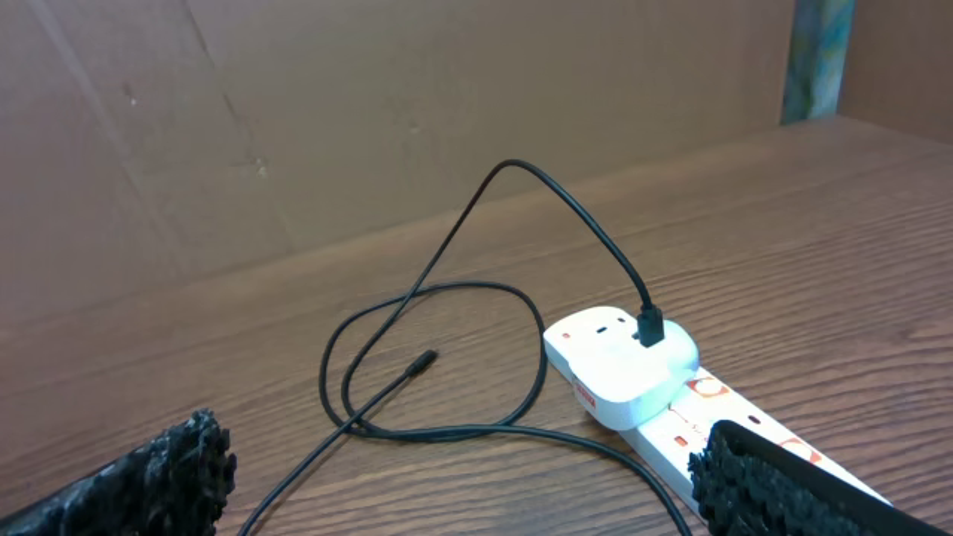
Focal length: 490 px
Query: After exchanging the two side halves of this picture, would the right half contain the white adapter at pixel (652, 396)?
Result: No
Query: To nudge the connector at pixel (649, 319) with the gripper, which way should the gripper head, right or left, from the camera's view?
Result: Right
